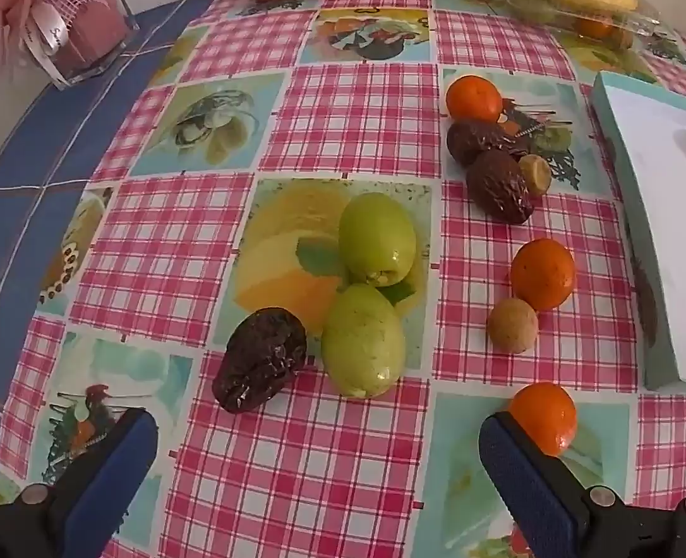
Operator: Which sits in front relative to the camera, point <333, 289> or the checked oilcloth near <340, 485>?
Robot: The nearer one is the checked oilcloth near <340, 485>.
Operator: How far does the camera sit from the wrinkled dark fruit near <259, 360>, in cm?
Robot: Estimated at 17.4 centimetres.
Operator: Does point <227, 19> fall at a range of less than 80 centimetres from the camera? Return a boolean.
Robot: true
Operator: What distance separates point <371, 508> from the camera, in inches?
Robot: 6.3 inches or so.
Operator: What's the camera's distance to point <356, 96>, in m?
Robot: 0.282 metres.
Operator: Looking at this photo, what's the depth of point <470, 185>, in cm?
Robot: Close to 21.2 centimetres.
